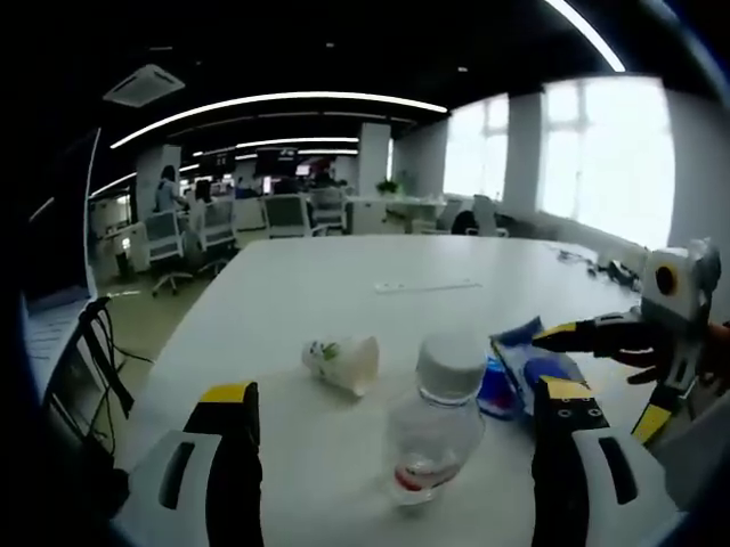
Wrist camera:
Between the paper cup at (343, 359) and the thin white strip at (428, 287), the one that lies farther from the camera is the thin white strip.
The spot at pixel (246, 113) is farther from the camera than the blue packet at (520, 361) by 3.13 m.
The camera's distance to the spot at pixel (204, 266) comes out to 2.23 m.
